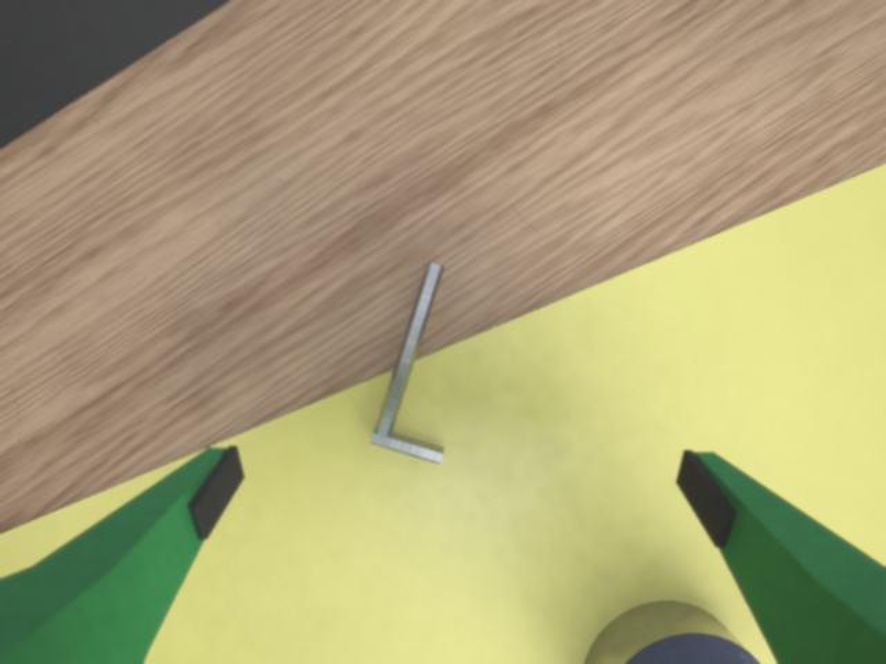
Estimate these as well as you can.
I need to line up with the hex key seen at (404, 371). How far sideways?
Answer: left by 1.5 cm
left or right for the surface at (389, 100)
Answer: left
I'm teleoperating. How do I nudge the gripper in its own frame to get to the surface at (187, 657)?
Answer: left by 8.2 cm; down by 8.8 cm; forward by 1.3 cm
How far apart are the jaw tips and the surface at (438, 601)?
Answer: 7.9 cm
In the gripper's frame of reference, is the surface at (389, 100) up or down from the jaws' axis, and how much?
Answer: up by 6.8 cm
